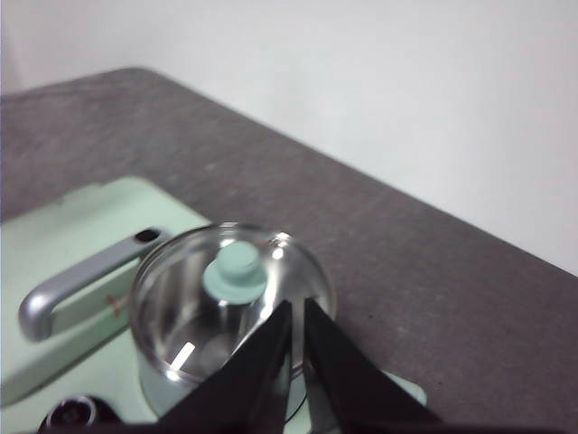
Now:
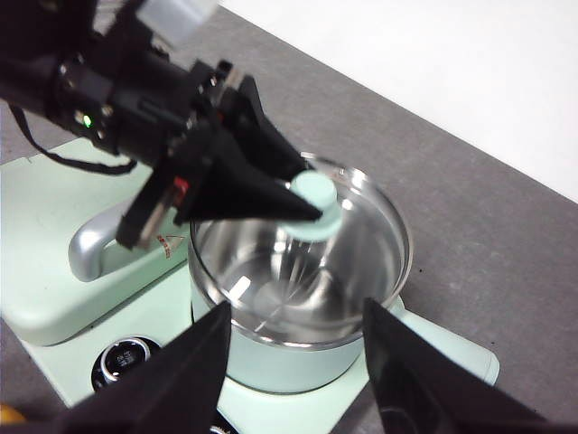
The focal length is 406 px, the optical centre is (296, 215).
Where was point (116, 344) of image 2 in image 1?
[62, 404]
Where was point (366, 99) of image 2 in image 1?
[317, 161]
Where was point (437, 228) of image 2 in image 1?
[385, 275]
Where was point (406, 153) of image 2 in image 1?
[355, 207]
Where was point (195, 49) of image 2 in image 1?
[157, 122]
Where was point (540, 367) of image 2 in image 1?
[486, 404]
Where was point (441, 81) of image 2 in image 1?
[382, 142]
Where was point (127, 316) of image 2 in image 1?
[75, 378]
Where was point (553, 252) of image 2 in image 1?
[494, 292]
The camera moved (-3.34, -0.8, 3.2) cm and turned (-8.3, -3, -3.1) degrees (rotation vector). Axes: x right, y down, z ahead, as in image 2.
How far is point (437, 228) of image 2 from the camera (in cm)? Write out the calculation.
In image 1: (385, 275)
Lens distortion: small
Without the rotation = (385, 275) rotated by (8.3, 3, 3.1) degrees = (405, 221)
Disparity in x = 405 - 437 = -32 px
Pixels from centre = 405 - 296 = 109 px
Depth = (focal length * move right - pixels from centre * move ahead) / disparity = (406 * (-3.34) - 109 * 3.2) / (-32) = (-1356.04 - 348.8) / (-32) = -1704.84 / (-32) = 53.3 cm
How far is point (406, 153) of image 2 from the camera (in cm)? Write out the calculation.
In image 1: (355, 207)
Lens distortion: small
Without the rotation = (355, 207) rotated by (8.3, 3, 3.1) degrees = (380, 151)
Disparity in x = 380 - 406 = -26 px
Pixels from centre = 380 - 296 = 84 px
Depth = (focal length * move right - pixels from centre * move ahead) / disparity = (406 * (-3.34) - 84 * 3.2) / (-26) = (-1356.04 - 268.8) / (-26) = -1624.84 / (-26) = 62.5 cm
